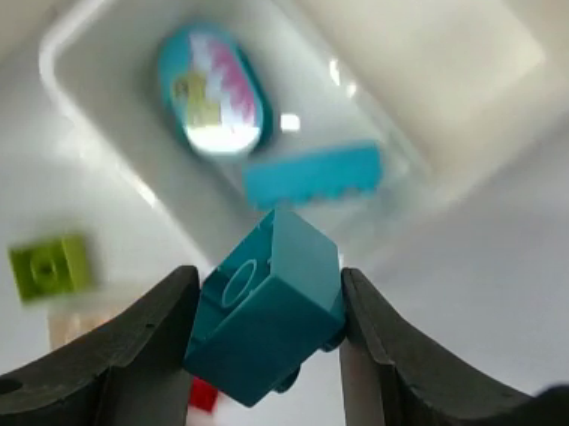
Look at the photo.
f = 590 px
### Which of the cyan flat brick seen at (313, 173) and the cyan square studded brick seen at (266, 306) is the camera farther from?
My answer is the cyan flat brick.

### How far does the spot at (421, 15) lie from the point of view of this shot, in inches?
Roughly 11.3 inches.

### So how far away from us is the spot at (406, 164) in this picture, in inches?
The depth is 11.6 inches.

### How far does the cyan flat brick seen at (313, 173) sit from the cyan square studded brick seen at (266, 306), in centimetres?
Roughly 15.6 centimetres.

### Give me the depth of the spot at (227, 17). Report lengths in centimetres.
Its depth is about 29.1 centimetres.

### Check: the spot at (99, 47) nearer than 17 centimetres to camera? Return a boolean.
False

